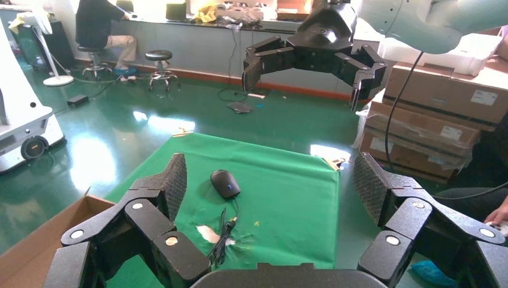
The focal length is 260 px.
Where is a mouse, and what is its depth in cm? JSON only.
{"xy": [225, 183], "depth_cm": 69.6}
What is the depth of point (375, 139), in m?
1.910
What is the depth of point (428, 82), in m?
1.585
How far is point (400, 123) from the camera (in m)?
1.749
